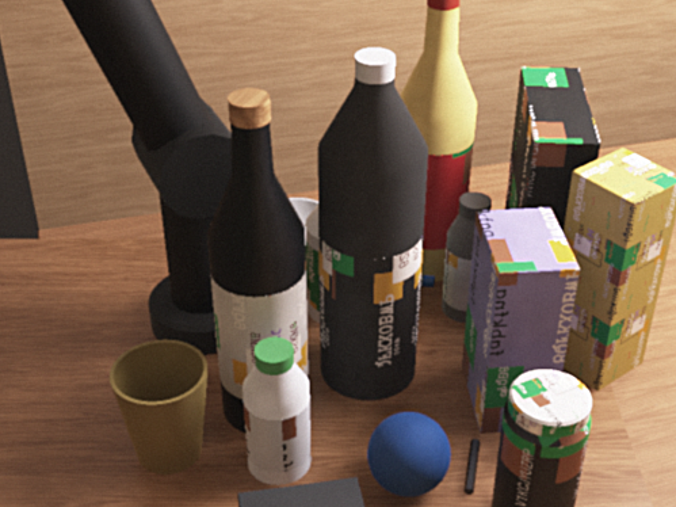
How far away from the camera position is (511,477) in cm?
74.4

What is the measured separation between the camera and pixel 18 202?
232.4 cm

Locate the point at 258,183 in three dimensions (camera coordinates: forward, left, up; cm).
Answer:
(76.1, 5.9, 5.2)

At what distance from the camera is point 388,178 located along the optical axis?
784mm

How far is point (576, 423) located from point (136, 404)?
33.0 cm

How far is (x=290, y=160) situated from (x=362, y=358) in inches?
22.67

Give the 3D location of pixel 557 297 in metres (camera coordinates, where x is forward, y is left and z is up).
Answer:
(0.800, -0.172, -0.035)

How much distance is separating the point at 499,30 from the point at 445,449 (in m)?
0.756

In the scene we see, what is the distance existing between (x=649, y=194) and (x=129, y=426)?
0.455 metres

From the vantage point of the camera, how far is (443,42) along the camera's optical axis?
0.933 metres

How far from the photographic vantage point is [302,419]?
806 mm

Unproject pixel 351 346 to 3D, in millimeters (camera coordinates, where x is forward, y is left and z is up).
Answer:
(882, -12, -80)

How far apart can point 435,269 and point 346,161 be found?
11.63 inches

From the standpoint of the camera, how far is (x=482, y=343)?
2.796 ft

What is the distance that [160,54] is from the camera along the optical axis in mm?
808

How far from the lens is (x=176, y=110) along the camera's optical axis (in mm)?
836

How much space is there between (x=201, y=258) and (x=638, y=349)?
408mm

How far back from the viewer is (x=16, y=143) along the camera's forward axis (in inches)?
100.35
